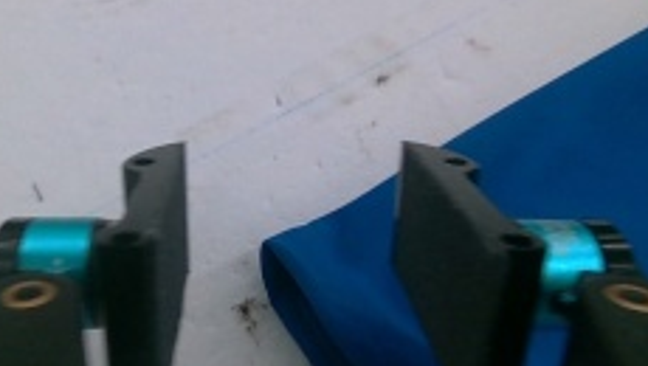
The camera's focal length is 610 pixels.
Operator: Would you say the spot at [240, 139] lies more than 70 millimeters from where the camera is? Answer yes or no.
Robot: yes
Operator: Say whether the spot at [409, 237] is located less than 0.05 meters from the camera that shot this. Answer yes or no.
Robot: no
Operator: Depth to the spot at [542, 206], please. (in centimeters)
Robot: approximately 15.0 centimeters
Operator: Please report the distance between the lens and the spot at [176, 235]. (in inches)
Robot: approximately 3.6 inches
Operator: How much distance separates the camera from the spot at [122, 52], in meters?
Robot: approximately 0.167 meters
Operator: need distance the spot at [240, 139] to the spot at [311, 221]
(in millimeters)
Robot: approximately 29 millimeters
